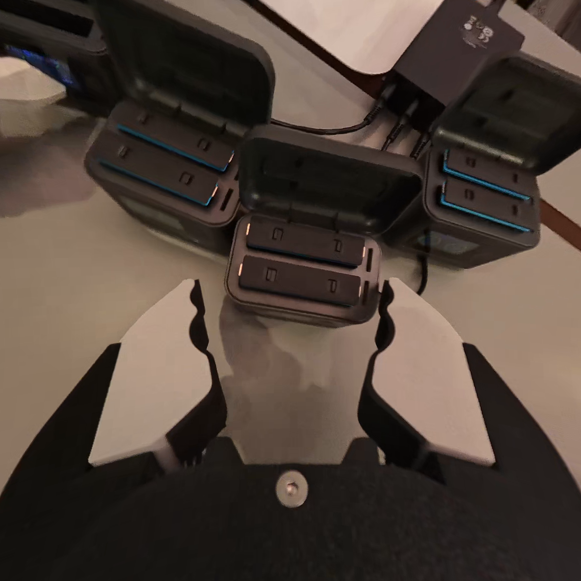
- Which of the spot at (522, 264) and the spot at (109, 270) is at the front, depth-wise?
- I'd say the spot at (109, 270).
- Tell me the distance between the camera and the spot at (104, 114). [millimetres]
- It's about 183 millimetres away.
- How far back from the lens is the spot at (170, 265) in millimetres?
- The spot at (170, 265) sits about 177 millimetres away.
